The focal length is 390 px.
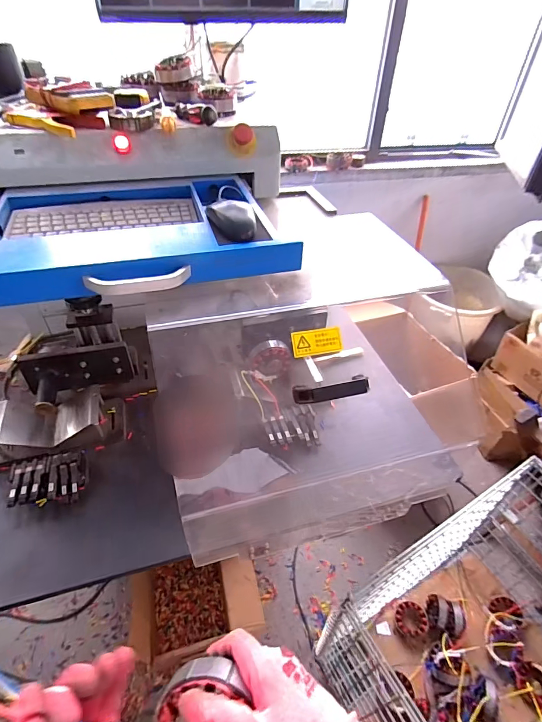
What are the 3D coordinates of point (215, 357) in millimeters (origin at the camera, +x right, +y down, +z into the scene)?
(-129, -9, 890)

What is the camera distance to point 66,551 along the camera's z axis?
59.2cm

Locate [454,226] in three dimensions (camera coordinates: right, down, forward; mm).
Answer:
(853, -625, 1793)

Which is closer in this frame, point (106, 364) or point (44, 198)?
point (44, 198)

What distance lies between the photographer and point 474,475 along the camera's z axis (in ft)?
4.890

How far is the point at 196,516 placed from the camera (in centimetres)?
50.9

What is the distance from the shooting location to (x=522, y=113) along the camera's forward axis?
136.2cm

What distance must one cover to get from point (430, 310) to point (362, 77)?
0.918m

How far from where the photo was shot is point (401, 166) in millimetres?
1522

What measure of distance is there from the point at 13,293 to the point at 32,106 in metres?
0.474

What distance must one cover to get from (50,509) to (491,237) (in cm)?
195.2

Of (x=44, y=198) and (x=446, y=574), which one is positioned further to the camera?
(x=446, y=574)

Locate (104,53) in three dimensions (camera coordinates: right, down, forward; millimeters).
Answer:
(-570, -1053, 1321)

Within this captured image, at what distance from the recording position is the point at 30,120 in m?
0.672

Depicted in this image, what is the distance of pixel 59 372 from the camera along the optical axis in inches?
28.61

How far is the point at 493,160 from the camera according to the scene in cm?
150.6

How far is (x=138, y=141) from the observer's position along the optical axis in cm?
69.4

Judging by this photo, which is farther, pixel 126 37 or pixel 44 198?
pixel 126 37

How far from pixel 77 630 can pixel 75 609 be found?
0.058 metres

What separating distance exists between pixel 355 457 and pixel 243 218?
0.502 m

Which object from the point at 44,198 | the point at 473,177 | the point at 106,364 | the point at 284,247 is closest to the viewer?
the point at 284,247

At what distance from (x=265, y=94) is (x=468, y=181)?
3.032 feet

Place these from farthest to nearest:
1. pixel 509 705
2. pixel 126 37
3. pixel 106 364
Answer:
pixel 126 37 > pixel 509 705 > pixel 106 364
